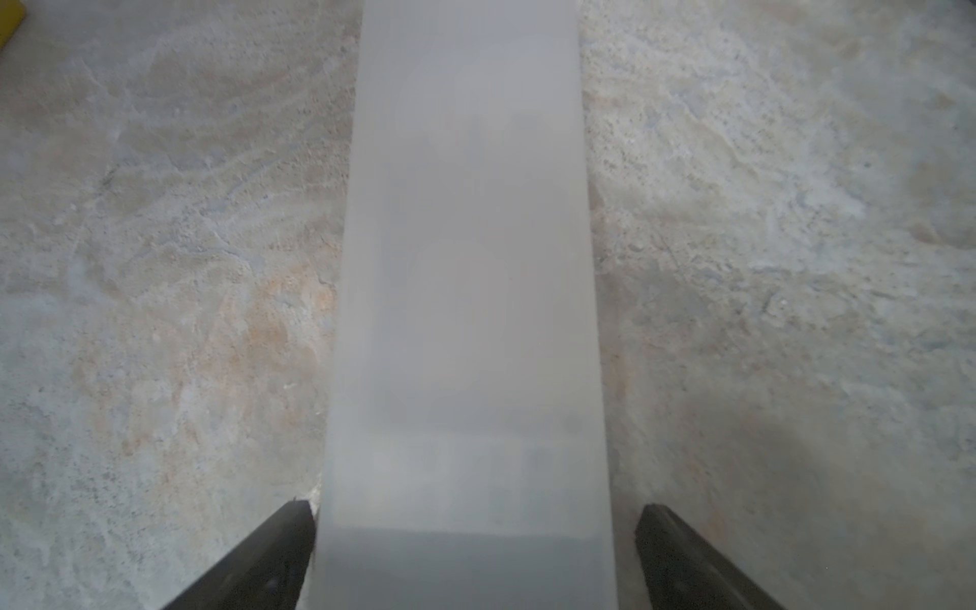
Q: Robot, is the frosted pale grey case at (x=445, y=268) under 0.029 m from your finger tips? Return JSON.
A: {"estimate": false}
